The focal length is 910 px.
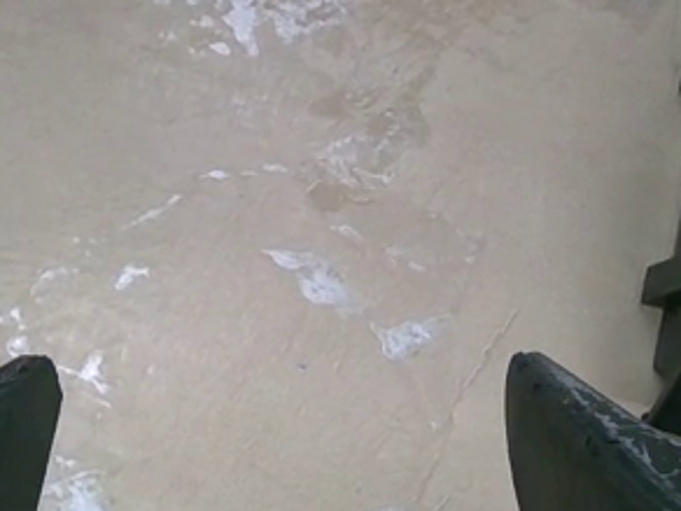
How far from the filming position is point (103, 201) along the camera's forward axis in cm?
35.1

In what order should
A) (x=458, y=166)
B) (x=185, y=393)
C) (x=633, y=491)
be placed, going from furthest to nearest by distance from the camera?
1. (x=458, y=166)
2. (x=185, y=393)
3. (x=633, y=491)

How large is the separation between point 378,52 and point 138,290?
13.5cm

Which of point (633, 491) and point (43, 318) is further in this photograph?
point (43, 318)

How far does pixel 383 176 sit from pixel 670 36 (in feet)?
0.449

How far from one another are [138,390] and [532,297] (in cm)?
15.5

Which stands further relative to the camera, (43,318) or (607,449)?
(43,318)

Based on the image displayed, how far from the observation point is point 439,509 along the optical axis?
339 millimetres

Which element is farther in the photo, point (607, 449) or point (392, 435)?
point (392, 435)

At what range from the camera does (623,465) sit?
97 mm

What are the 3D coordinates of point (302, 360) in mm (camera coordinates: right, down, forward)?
(-15, 39, 345)

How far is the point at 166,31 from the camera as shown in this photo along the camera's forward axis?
36.5 cm

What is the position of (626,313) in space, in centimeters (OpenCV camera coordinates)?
(11.1, 2.3, 35.6)

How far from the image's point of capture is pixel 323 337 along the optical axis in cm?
34.7

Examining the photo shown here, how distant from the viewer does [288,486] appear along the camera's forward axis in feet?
1.104

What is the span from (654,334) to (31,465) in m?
0.279

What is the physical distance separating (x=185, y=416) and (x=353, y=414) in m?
0.063

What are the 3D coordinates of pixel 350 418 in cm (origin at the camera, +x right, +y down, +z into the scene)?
(0.4, 6.1, 34.2)

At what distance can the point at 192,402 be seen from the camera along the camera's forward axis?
1.115ft

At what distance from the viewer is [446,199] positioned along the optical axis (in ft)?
1.180

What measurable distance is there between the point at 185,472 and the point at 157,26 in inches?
6.93

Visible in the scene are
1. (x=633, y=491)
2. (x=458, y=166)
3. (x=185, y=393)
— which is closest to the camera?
(x=633, y=491)

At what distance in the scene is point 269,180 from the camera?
357 millimetres
